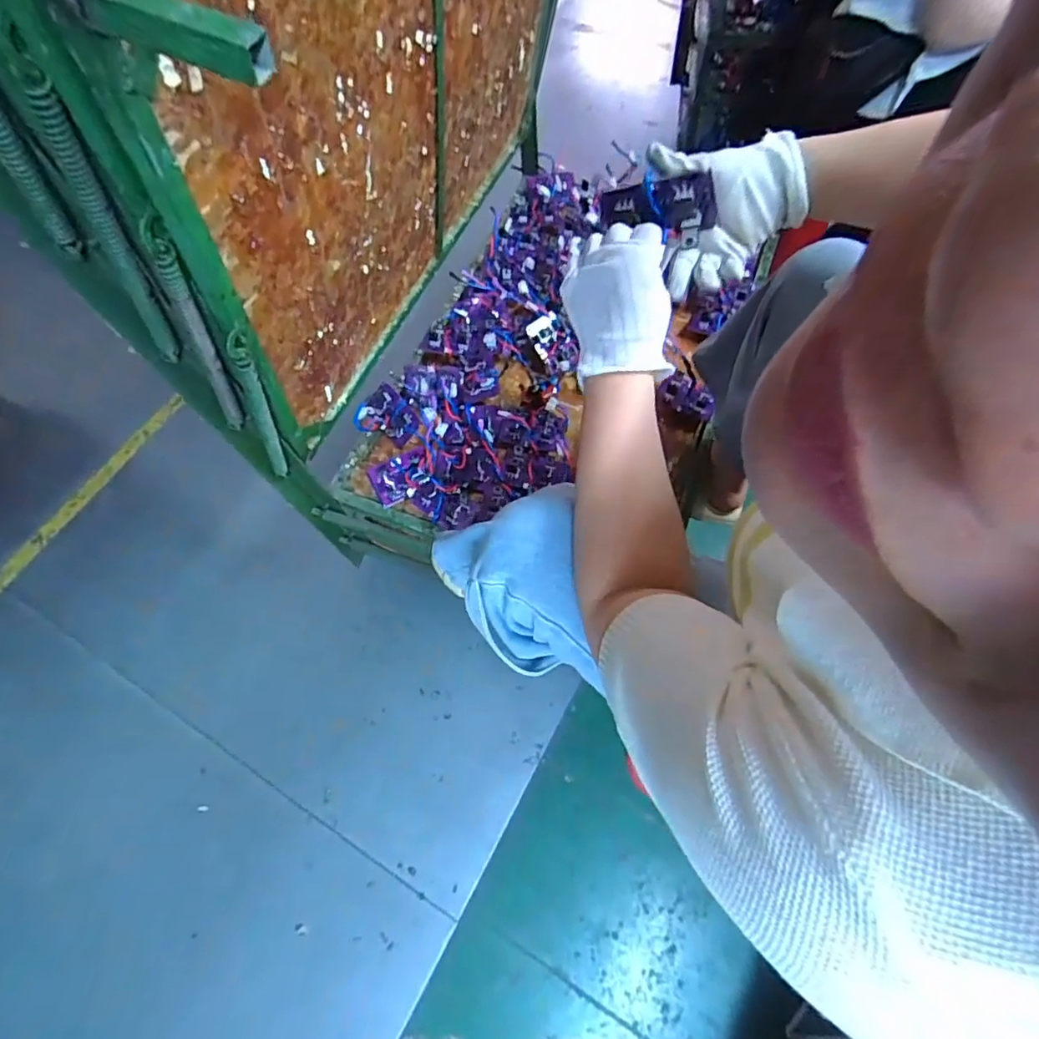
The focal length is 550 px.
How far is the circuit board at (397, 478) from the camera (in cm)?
85.8
